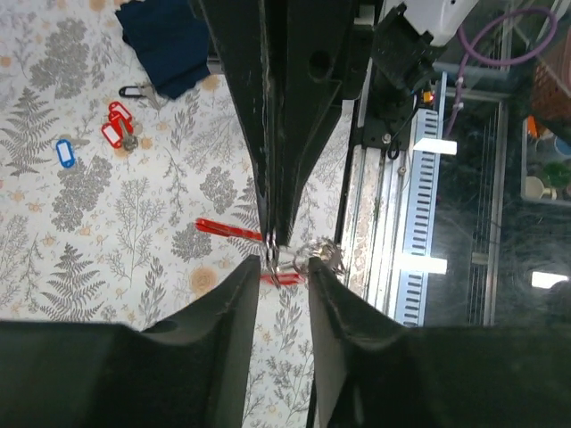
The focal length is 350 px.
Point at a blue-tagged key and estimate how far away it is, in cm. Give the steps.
Pixel: (64, 152)
Edges: (62, 139), (69, 168)
Size in pixels = √((69 − 62)² + (168 − 139)²) = 30 px
Physical size ≈ 5.0 cm
Distance = focal length × physical size / size in pixels = 350 × 5.0 / 30 = 58.3 cm
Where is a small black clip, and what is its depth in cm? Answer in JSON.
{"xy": [134, 91], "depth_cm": 56.8}
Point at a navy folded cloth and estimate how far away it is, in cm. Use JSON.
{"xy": [165, 40], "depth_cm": 55.6}
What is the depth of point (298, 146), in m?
0.13
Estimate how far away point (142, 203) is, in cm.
53.6
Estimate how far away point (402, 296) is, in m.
0.49
